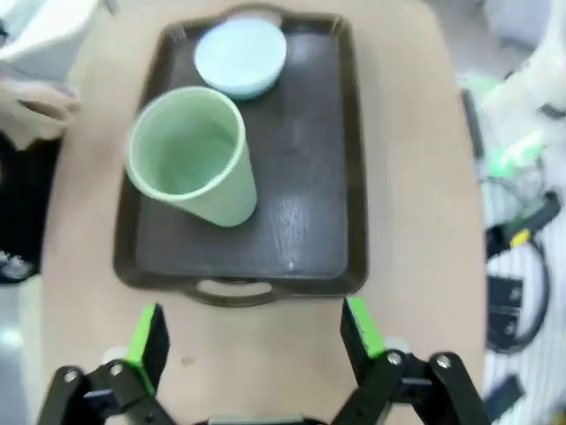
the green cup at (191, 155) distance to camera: 30.6 cm
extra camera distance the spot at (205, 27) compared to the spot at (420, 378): 33.2 cm
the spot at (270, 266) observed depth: 34.8 cm
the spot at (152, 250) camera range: 36.2 cm
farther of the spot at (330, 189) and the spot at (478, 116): The spot at (478, 116)
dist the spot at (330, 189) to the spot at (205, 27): 31.5 cm
